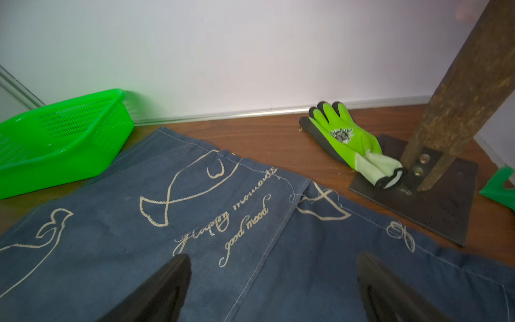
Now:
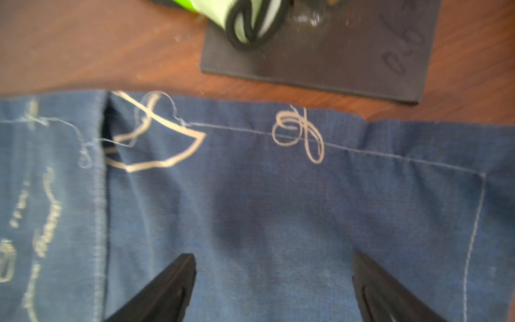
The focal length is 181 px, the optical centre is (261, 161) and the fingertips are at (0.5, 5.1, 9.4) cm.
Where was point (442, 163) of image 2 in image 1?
[482, 275]
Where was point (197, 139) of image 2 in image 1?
[346, 215]
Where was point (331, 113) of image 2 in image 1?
[419, 233]
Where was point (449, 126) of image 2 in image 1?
[482, 260]
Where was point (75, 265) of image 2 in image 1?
[260, 242]
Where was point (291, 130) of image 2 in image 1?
[398, 231]
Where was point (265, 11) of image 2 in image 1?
[388, 182]
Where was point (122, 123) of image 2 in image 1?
[307, 193]
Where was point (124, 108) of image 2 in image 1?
[312, 188]
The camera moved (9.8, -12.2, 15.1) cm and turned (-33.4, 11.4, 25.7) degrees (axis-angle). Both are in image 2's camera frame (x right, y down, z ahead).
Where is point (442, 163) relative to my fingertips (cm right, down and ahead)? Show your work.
Same point in image 1: (482, 275)
Lens distortion: small, but non-square pixels can throw off triangulation
Depth by eye ≈ 9.7 cm
Right of the camera = (x − centre x) × depth / focal length = (442 − 261) × 9.7 / 181 = 9.7 cm
Down from the camera = (y − centre y) × depth / focal length = (163 − 161) × 9.7 / 181 = 0.1 cm
From the fingertips = (right, down, depth) − fingertips = (9.7, 0.1, 9.7) − (0.5, 5.1, 9.4) = (9.2, -5.0, 0.3) cm
Between the fingers? no
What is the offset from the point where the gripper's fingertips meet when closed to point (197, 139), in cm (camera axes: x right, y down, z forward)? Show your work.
Same point in image 1: (346, 215)
Lens distortion: small
With the camera's turn undone = (346, 215) rotated by (33.4, -11.4, -25.7) degrees = (299, 75)
Shift in x = 299 − 197 = 102 px
Pixels from centre = 299 − 261 = 38 px
Depth = (focal length × move right − pixels from centre × move ahead) / shift = (181 × 9.8 − 38 × 15.1) / 102 = (1773.8 − 573.8) / 102 = 1200 / 102 = 11.8 cm
Right of the camera = (x − centre x) × depth / focal length = (197 − 261) × 11.8 / 181 = -4.2 cm
Down from the camera = (y − centre y) × depth / focal length = (139 − 161) × 11.8 / 181 = -1.4 cm
From the fingertips = (right, down, depth) − fingertips = (-4.2, -1.4, 11.8) − (0.5, 5.1, 9.4) = (-4.7, -6.5, 2.4) cm
Between the fingers? no
